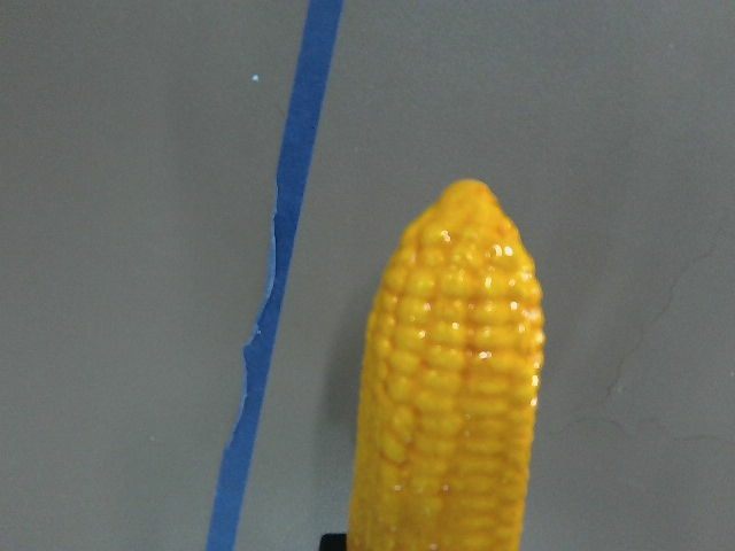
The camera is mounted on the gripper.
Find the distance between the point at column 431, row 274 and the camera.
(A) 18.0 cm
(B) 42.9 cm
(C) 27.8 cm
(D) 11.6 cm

(D)

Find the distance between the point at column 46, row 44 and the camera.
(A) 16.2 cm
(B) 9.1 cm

(A)

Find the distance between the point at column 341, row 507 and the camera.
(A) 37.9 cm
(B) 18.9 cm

(B)

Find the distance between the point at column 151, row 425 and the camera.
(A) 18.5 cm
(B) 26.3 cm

(A)

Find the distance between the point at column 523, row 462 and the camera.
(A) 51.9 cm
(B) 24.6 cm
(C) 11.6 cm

(C)

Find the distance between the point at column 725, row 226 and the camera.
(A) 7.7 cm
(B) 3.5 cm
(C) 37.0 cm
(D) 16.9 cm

(D)

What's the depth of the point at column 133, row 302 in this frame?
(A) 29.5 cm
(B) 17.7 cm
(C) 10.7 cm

(B)

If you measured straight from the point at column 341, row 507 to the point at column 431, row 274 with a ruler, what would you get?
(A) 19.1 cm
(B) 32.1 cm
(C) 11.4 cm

(C)

